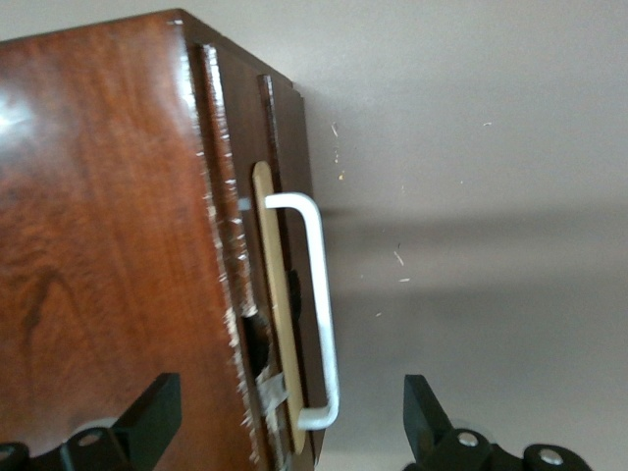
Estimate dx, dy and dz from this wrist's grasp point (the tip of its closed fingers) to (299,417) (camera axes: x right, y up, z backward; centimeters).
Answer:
(-0.1, -5.9, -9.4)

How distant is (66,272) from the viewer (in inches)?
8.08

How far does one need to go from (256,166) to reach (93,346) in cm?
13.9

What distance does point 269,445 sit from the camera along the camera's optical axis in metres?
0.223

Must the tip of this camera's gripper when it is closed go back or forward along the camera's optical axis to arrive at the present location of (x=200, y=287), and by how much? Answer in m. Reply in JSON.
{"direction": "forward", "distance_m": 0.029}

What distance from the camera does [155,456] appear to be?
12.9 cm

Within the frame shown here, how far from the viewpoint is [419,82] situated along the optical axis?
0.343 metres

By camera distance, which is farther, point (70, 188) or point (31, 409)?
point (31, 409)

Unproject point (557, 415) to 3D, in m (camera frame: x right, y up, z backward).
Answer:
(0.256, -0.187, -0.400)

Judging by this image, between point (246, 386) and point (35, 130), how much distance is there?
170mm

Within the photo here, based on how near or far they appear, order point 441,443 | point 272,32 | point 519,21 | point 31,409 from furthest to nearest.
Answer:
point 272,32
point 519,21
point 31,409
point 441,443

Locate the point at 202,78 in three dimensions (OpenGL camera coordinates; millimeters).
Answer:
(-53, 76, -177)

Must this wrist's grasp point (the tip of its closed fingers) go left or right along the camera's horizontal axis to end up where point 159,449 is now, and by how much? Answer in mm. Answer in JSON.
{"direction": "left", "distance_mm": 45}

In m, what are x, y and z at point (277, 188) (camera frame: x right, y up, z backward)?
(-0.028, 0.036, -0.267)

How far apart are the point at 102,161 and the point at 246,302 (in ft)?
0.331

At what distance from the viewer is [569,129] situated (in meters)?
0.331

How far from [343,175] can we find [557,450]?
0.306 m

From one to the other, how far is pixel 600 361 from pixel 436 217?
0.727 ft

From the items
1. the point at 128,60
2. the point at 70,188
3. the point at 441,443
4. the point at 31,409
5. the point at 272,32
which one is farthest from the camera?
the point at 272,32

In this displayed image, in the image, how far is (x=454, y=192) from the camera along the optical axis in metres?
0.362

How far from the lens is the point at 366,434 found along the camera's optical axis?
0.446 m

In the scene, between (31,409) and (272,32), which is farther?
(272,32)

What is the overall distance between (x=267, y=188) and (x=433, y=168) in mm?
193

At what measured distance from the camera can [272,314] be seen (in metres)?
0.233

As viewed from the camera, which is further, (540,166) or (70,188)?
(540,166)

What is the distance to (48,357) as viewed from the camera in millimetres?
222

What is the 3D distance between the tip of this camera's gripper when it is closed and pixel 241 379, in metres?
0.052
